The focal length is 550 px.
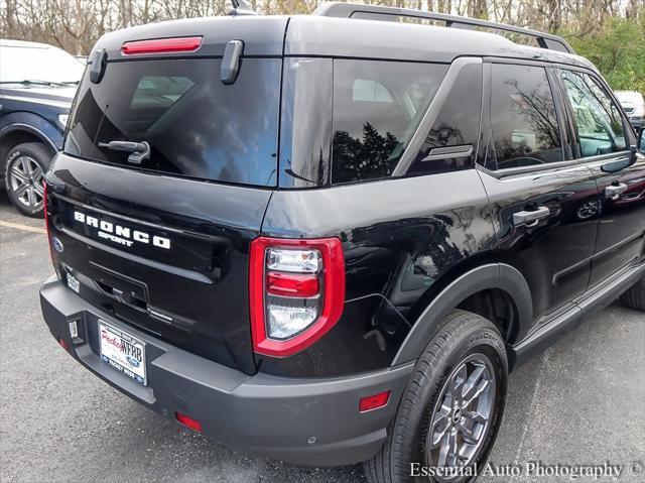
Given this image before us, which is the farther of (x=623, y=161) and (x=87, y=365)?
(x=623, y=161)

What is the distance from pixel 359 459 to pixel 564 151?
1.89m

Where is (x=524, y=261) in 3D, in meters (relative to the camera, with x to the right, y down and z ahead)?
(0.89, 0.09, 2.42)

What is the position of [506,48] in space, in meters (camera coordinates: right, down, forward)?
(0.84, -0.88, 2.49)

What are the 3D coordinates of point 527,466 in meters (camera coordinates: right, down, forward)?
(0.94, 1.03, 2.50)

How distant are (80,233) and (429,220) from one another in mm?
1439

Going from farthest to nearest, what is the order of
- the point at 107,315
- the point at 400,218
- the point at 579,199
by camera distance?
1. the point at 579,199
2. the point at 107,315
3. the point at 400,218

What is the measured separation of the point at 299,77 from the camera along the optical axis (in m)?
1.71

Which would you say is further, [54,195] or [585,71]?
[585,71]

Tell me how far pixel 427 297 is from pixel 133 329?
3.75ft

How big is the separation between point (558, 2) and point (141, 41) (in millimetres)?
16868

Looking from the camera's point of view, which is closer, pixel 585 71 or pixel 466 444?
pixel 466 444

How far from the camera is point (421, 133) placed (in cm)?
202

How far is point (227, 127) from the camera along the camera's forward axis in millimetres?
1823

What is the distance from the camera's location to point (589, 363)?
3439 millimetres

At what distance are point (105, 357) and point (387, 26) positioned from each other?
67.8 inches

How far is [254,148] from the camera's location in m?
1.76

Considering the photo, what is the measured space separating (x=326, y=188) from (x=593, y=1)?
692 inches

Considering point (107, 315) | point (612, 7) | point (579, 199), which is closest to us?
point (107, 315)

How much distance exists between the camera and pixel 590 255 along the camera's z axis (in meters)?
2.99

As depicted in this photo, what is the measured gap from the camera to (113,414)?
9.27 feet

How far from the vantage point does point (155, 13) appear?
23375mm

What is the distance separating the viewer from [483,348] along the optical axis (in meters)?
2.24
